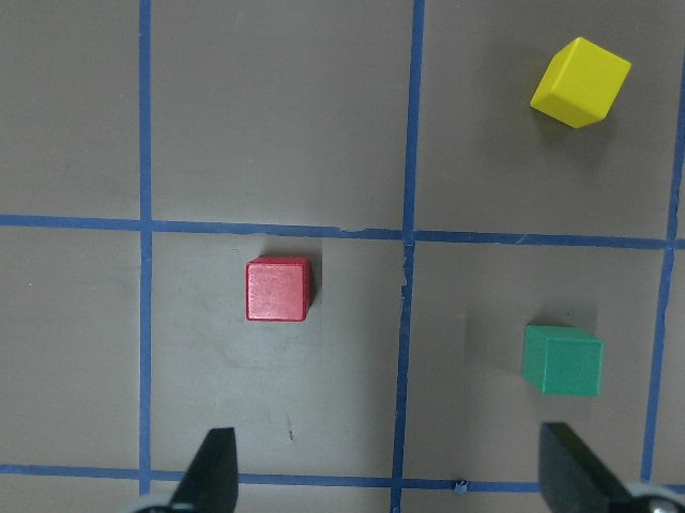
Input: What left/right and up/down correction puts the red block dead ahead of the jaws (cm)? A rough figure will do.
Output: I'd say 7 cm to the left and 1 cm up.
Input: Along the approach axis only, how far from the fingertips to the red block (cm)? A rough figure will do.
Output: Around 25 cm to go.
